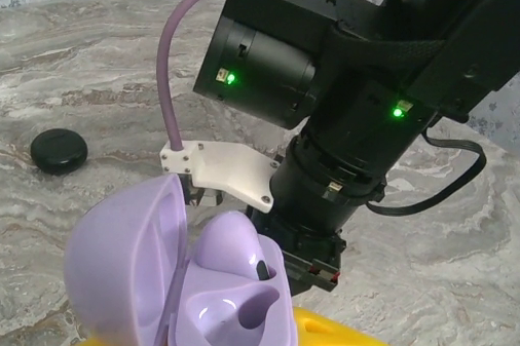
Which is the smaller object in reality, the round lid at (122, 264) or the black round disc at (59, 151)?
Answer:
The round lid.
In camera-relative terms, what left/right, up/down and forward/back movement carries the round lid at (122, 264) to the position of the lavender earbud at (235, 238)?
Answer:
Right by 0.6 in, then up by 0.0 in, then forward by 0.9 in.
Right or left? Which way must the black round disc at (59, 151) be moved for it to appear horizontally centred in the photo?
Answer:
Right.
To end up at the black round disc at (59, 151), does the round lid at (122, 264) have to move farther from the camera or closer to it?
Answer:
Farther.
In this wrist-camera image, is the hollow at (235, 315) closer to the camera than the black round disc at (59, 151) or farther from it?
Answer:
Closer.
